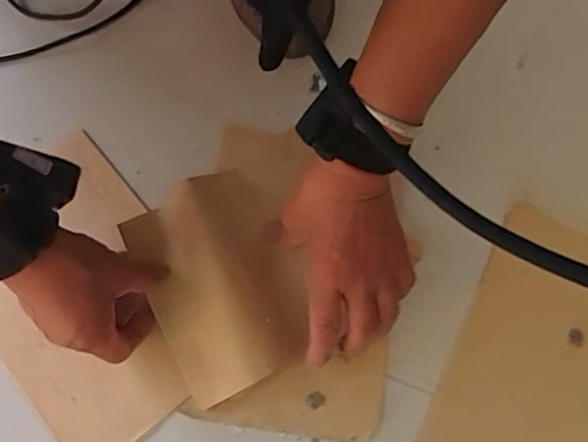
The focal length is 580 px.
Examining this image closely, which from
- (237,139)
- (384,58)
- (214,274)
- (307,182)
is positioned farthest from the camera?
(237,139)

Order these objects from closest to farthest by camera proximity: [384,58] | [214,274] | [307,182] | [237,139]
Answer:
[384,58], [307,182], [214,274], [237,139]

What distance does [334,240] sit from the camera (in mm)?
394

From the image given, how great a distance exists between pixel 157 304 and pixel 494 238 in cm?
33.9

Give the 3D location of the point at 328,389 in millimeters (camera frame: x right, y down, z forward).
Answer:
(27, 130, 446)

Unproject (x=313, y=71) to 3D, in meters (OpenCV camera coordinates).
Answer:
(0.017, -0.134, 0.516)

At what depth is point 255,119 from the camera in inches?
20.07

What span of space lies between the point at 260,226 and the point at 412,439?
0.204 metres

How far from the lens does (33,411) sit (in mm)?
442

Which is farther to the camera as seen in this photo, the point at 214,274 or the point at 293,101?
the point at 293,101

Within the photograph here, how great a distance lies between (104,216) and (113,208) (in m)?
0.010

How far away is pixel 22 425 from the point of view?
1.439ft

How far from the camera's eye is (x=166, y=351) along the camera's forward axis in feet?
1.476

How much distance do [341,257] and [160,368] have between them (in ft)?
0.566

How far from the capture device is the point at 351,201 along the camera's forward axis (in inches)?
15.55

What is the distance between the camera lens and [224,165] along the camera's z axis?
0.489 meters

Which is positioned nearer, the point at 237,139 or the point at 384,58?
the point at 384,58

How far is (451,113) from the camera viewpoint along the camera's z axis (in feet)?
1.663

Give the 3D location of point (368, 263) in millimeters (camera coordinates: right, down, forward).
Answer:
(52, 30, 405)

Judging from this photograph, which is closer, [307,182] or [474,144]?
[307,182]

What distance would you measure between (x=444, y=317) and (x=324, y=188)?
0.153 m

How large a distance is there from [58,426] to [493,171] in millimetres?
406

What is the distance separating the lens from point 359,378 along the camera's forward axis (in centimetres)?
44.8
